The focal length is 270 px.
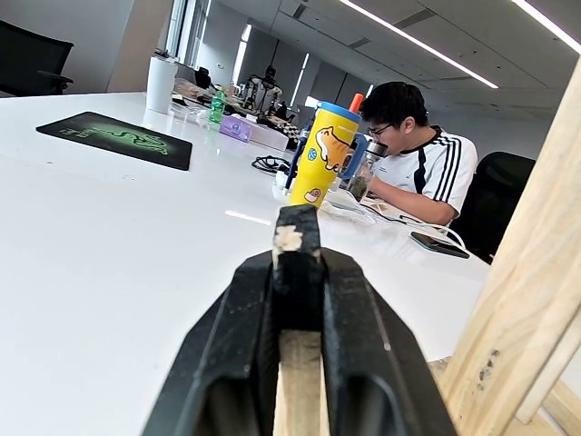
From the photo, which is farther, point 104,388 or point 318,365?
point 104,388

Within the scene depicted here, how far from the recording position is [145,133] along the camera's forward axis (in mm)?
660

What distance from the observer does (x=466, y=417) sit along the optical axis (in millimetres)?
154

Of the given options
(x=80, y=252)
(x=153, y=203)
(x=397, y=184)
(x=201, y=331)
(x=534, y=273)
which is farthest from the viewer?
(x=397, y=184)

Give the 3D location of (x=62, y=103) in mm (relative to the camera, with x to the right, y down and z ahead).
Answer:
(-536, -307, 625)

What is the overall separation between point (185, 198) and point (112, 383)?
0.989ft

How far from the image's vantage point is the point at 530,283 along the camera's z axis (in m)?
0.123

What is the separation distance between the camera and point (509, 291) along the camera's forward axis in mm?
131

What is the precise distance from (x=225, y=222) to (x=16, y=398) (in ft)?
0.906

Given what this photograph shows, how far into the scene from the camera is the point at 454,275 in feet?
1.784

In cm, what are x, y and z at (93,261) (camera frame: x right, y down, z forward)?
(-16.8, 2.0, 22.8)

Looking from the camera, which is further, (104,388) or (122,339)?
(122,339)

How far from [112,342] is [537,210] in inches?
9.48

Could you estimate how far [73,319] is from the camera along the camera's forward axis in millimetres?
177

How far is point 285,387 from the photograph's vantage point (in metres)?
0.083

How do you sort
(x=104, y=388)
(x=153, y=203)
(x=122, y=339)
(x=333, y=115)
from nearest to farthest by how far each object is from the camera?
(x=104, y=388)
(x=122, y=339)
(x=153, y=203)
(x=333, y=115)

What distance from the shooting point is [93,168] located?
0.387 m

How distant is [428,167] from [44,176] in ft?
3.495

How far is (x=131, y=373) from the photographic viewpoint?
0.160m

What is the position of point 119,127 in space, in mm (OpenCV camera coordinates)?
(-396, -246, 616)

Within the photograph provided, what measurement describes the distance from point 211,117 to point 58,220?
1.115 m

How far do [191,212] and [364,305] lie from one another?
13.97 inches

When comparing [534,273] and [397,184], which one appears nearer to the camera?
[534,273]
